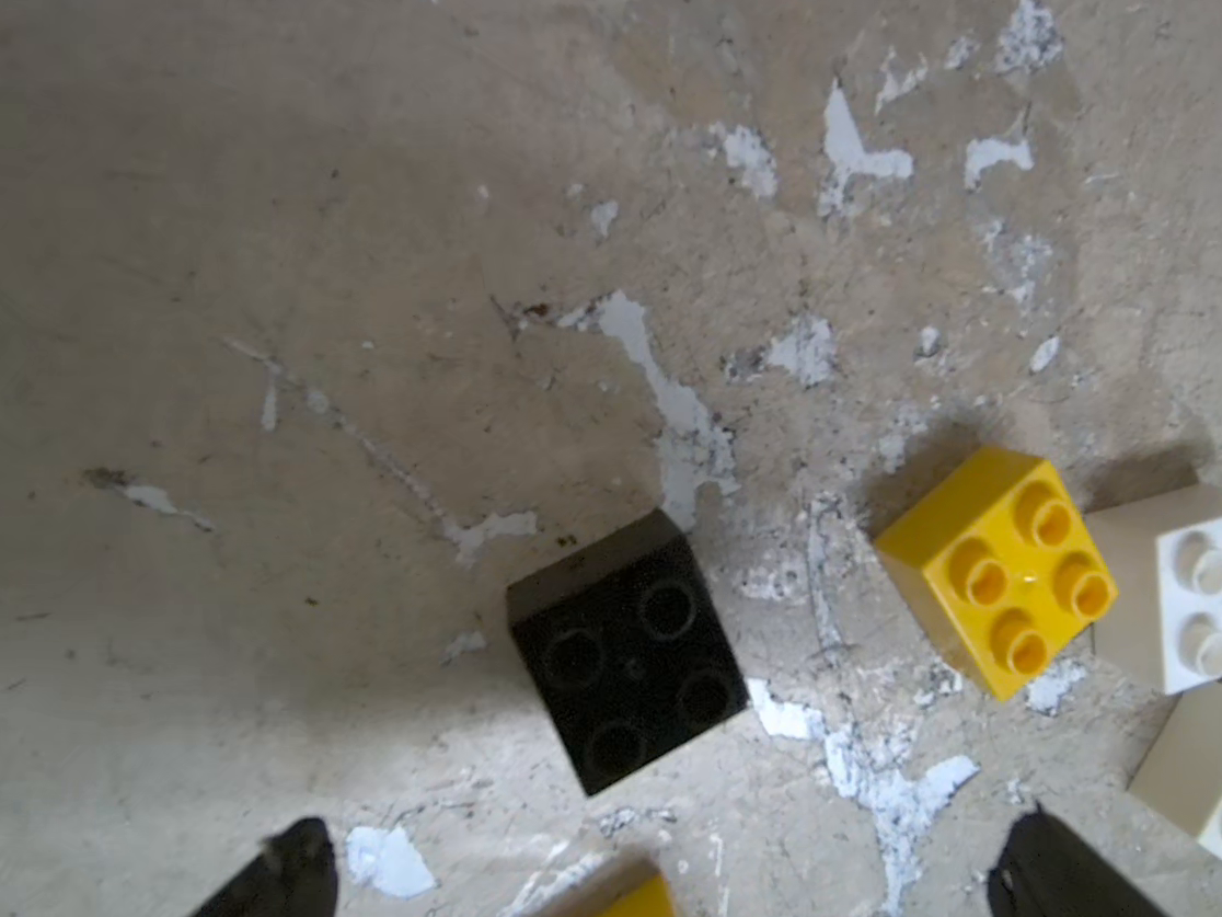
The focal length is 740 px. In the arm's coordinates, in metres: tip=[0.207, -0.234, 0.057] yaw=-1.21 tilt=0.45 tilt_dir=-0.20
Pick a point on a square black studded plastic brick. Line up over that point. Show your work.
Square black studded plastic brick: pixel (615, 627)
Where the gripper would land: (642, 754)
Offset right in the image: about -0.004 m
Offset up in the image: about 0.021 m
Image right, in the arm's axes = (cos(yaw), sin(yaw)) = (cos(-1.21), sin(-1.21)) = (0.353, -0.936)
Image up, in the arm's axes = (-sin(yaw), cos(yaw)) = (0.936, 0.353)
Move = offset right * image right + offset up * image up = -0.004 * (0.353, -0.936) + 0.021 * (0.936, 0.353) = (0.018, 0.011) m
New position = tip + move = (0.207, -0.234) + (0.018, 0.011) = (0.225, -0.223) m
Length of the move = sqrt(0.018^2 + 0.011^2) = 0.021 m
Already lined up (within 0.02 m)? 0.021 >= 0.02, so no
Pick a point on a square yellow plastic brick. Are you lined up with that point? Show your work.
Square yellow plastic brick: pixel (1002, 576)
Where the gripper would land: (642, 754)
Offset right in the image: about 0.065 m
Offset up in the image: about 0.025 m
Image right, in the arm's axes = (cos(yaw), sin(yaw)) = (cos(-1.21), sin(-1.21)) = (0.353, -0.936)
Image up, in the arm's axes = (-sin(yaw), cos(yaw)) = (0.936, 0.353)
Move = offset right * image right + offset up * image up = 0.065 * (0.353, -0.936) + 0.025 * (0.936, 0.353) = (0.046, -0.052) m
New position = tip + move = (0.207, -0.234) + (0.046, -0.052) = (0.253, -0.286) m
Length of the move = sqrt(0.046^2 + (-0.052)^2) = 0.069 m
Lined up (within 0.02 m)? 0.069 >= 0.02, so no
